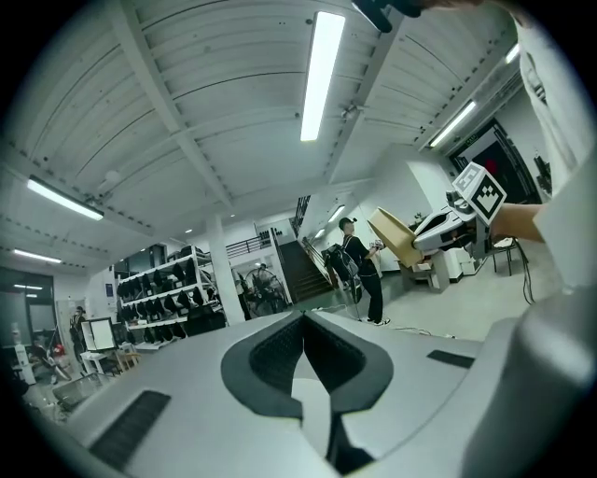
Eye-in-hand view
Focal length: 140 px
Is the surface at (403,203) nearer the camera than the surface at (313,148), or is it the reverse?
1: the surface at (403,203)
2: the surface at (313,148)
2
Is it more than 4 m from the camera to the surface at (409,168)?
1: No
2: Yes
1
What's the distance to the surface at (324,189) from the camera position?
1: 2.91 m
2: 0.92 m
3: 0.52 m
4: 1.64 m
1
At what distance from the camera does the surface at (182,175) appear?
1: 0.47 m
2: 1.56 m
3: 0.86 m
2
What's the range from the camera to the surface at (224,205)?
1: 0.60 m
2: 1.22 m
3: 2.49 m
3
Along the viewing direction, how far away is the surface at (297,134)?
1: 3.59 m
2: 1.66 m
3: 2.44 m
2
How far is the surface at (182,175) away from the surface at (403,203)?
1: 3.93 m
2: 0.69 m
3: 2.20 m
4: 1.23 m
1
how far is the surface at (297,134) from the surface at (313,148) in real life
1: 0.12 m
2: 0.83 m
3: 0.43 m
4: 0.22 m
3
